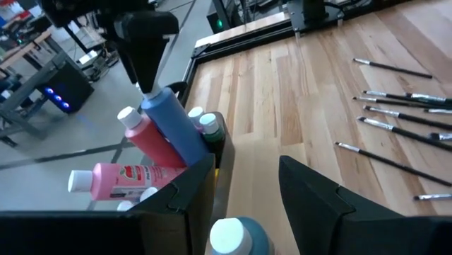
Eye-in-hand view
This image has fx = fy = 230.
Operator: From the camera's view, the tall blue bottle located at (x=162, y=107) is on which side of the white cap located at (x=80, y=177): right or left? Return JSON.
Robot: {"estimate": "right"}
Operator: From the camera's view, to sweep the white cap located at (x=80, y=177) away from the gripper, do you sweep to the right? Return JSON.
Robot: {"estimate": "no"}
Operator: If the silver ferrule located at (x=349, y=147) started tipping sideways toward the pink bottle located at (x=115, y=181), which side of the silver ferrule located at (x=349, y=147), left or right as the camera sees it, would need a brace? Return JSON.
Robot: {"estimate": "left"}
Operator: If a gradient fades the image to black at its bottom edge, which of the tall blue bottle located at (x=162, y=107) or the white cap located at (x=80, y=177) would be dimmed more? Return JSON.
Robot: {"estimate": "the white cap"}
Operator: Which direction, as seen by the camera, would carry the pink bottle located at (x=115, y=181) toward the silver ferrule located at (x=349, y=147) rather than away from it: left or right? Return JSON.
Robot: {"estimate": "right"}
